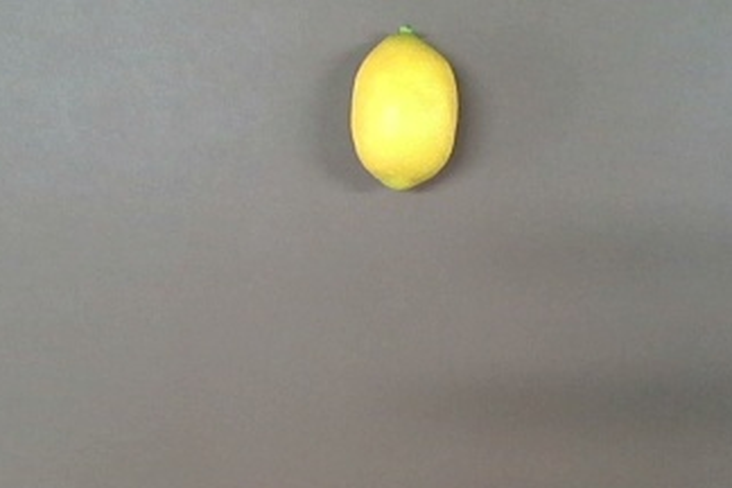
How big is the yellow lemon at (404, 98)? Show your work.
Actual size ~ 9.2 cm
Endpoints: (404, 28), (404, 188)
Size in pixels = 188 - 28 = 160 px
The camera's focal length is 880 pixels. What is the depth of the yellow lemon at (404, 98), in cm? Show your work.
Distance from the camera = focal length * actual size / size in pixels = 880 * 9.2 / 160 = 50.6 cm
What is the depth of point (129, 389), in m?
0.596
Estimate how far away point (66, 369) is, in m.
0.594
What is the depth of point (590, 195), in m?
0.558
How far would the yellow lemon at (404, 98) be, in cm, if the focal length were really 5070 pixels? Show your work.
Distance from the camera = focal length * actual size / size in pixels = 5070 * 9.2 / 160 = 291.5 cm
